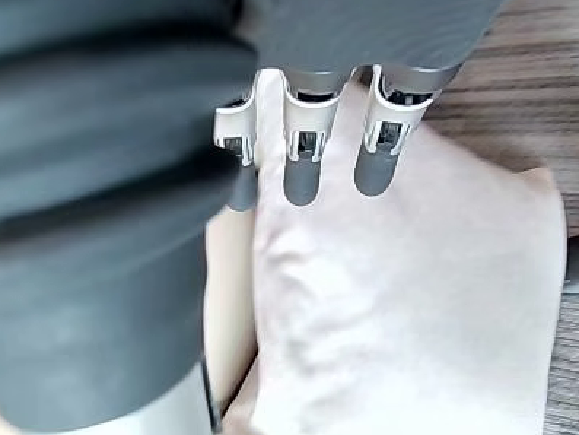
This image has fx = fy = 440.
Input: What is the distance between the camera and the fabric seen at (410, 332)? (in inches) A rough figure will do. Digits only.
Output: 13
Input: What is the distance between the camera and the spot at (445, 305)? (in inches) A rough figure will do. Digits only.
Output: 14
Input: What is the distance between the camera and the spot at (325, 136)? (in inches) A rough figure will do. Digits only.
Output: 6
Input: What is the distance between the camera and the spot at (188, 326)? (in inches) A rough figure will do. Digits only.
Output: 3
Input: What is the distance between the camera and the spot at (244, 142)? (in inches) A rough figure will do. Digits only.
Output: 6
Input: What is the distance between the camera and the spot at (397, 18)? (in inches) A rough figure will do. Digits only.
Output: 3
